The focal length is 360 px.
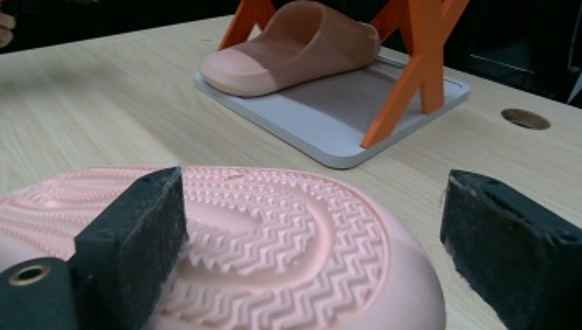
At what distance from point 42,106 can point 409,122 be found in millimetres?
379

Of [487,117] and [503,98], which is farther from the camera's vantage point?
[503,98]

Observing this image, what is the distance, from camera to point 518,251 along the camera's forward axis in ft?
0.235

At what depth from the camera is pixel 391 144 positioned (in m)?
0.338

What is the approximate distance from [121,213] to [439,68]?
1.091 feet

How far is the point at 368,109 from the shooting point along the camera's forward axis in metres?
0.375

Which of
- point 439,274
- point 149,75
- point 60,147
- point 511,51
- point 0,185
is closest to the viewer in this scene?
point 439,274

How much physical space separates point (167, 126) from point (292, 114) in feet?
0.406

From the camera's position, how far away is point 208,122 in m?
0.357

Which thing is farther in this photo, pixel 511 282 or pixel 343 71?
pixel 343 71

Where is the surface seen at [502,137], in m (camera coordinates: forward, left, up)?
(0.368, -0.214, 0.028)

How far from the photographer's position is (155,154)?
0.308 meters

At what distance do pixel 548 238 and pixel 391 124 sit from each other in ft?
0.868

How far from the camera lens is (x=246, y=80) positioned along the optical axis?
14.63 inches

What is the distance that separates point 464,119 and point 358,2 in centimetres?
163.7

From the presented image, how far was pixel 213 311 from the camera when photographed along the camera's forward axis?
0.256 ft

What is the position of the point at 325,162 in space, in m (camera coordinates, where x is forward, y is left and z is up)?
(0.305, -0.029, 0.002)

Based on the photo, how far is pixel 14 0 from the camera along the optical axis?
1.156ft

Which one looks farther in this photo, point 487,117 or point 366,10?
point 366,10

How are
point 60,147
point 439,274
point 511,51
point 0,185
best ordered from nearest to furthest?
point 439,274 < point 0,185 < point 60,147 < point 511,51

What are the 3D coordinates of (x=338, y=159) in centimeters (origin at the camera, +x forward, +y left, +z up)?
(29.9, -3.9, 0.5)

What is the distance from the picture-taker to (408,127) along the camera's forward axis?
0.352 m

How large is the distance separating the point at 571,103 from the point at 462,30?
899 millimetres
